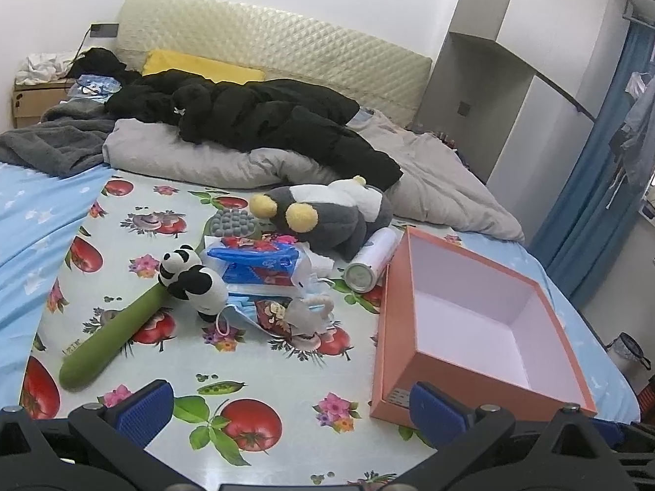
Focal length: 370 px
Mirror this picture across its horizontal midline: is the panda toy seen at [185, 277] now left or right of centre? Answer in JSON.
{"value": "left"}

Which direction of camera yaw, right or left, would take the panda toy farther from the middle of the image? Answer in JSON.
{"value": "right"}

